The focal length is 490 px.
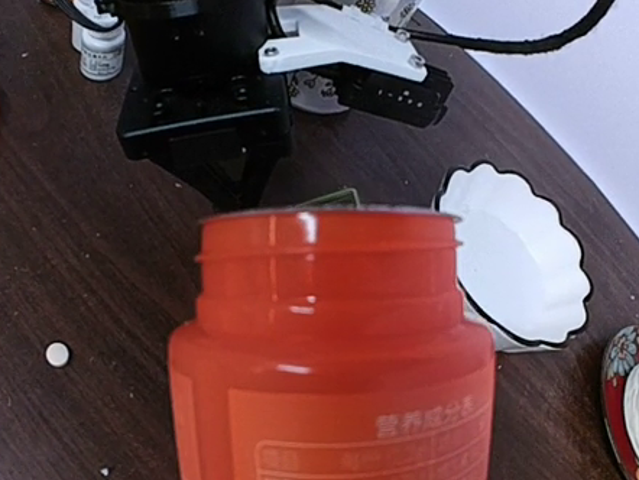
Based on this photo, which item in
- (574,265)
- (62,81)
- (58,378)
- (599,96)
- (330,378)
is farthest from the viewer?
(599,96)

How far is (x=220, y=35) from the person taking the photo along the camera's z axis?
170 mm

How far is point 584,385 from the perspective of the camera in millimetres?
327

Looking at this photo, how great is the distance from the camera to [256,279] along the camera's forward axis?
0.205ft

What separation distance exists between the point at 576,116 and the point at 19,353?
0.56 meters

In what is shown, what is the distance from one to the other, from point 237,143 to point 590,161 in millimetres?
473

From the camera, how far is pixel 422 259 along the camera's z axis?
6.4cm

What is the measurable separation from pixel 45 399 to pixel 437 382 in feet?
0.68

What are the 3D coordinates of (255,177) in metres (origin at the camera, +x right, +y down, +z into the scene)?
(-0.032, -0.032, 0.246)

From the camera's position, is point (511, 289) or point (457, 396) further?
point (511, 289)

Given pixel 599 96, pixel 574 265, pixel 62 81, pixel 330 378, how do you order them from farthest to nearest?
1. pixel 599 96
2. pixel 574 265
3. pixel 62 81
4. pixel 330 378

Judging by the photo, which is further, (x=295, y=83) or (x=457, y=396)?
(x=295, y=83)

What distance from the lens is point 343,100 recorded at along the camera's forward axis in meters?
0.21

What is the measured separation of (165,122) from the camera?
17.1 cm

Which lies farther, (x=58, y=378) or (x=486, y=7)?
(x=486, y=7)

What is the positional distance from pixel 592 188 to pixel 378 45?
386 mm

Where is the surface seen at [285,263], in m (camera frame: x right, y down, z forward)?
(-0.004, 0.003, 0.061)

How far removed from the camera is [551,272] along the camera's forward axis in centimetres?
33.8

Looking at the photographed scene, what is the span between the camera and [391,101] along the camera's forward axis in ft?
0.69

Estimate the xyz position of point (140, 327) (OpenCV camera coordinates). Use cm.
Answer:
(-9.1, 4.3, 23.5)

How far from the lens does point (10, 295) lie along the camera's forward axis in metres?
0.21

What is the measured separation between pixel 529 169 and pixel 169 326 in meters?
0.36

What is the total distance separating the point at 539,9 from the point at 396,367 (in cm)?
53.8
